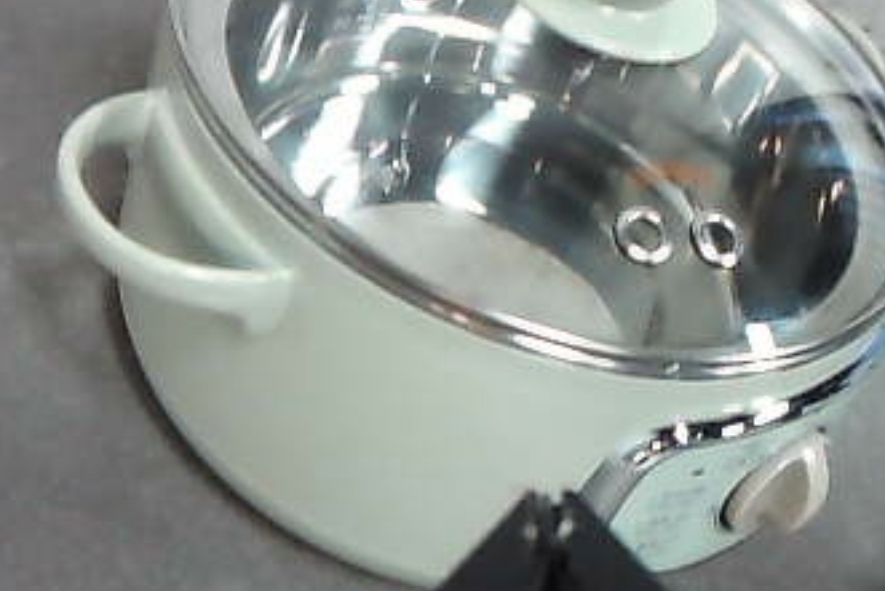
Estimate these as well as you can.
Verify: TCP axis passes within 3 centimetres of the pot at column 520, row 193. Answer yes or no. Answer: No
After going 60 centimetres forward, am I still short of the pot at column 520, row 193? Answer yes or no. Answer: No
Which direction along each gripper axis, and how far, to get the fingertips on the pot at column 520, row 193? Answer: Left by 1.2 centimetres; down by 6.2 centimetres; forward by 35.0 centimetres
